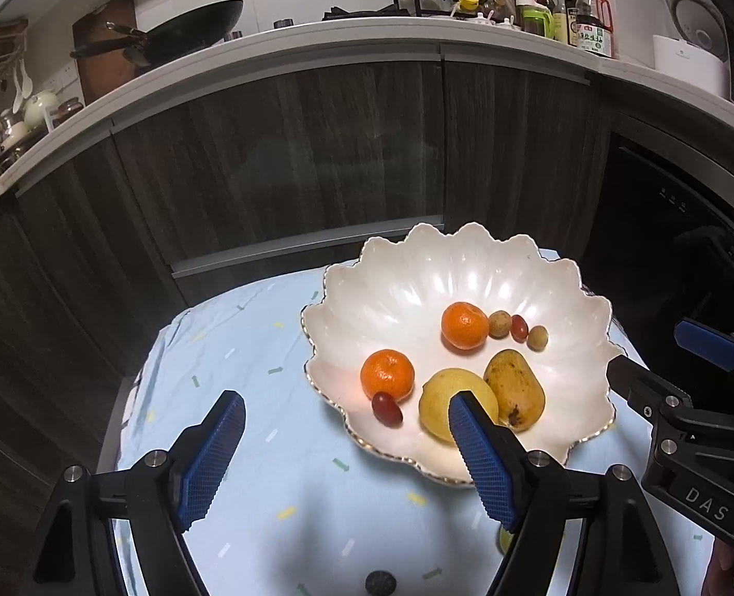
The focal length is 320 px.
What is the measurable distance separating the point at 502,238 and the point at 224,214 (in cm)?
59.7

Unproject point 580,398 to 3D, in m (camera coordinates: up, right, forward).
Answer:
(-0.083, 0.185, 0.218)

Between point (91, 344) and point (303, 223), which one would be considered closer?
point (303, 223)

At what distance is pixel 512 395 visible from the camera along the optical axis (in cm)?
21.9

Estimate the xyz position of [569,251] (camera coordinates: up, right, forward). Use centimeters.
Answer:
(12.9, 54.2, 72.2)

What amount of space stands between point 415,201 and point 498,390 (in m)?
0.451

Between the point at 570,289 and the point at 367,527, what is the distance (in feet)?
0.956

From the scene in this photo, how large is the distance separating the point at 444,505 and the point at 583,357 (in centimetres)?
18.4

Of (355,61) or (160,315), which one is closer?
(355,61)

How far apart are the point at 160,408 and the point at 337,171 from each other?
46.1 cm

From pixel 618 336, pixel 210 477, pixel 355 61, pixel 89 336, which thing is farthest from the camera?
pixel 89 336

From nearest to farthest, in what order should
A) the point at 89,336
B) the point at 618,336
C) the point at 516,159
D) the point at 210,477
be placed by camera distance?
the point at 210,477 → the point at 618,336 → the point at 516,159 → the point at 89,336

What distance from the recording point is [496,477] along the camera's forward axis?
0.231 ft

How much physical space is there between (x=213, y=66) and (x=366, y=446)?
529mm

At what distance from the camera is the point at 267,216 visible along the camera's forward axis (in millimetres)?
565

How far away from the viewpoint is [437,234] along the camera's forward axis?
1.172 feet

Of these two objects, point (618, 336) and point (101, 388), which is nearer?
point (618, 336)

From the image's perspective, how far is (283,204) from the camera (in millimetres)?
555

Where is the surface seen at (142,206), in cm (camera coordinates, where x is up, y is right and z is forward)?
(18.3, -43.0, 48.5)

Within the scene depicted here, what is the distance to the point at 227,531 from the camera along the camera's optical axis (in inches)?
7.11

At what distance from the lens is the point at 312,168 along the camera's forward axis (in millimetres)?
521

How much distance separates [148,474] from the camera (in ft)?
0.186

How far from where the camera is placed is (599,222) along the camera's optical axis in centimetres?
60.1
